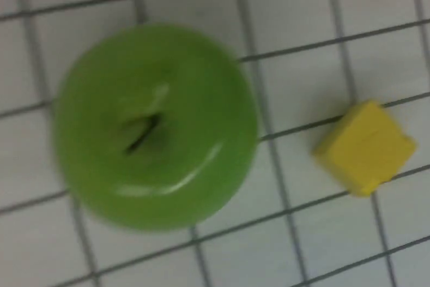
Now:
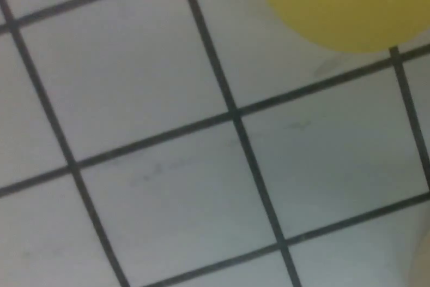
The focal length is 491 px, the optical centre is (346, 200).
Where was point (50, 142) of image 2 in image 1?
out of view
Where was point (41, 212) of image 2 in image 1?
out of view
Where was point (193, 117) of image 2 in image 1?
out of view
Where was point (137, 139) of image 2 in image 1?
out of view
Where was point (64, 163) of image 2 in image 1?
out of view
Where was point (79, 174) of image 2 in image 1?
out of view
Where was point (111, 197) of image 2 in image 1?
out of view
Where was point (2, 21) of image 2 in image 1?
out of view
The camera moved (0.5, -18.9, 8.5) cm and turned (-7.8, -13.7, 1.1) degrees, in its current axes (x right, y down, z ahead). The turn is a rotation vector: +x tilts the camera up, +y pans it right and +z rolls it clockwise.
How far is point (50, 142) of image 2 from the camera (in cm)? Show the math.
In image 1: out of view, so can't triangulate
Depth by eye ≈ 13.7 cm
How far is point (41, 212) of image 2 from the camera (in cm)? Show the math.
In image 1: out of view, so can't triangulate
Depth by eye ≈ 14.0 cm
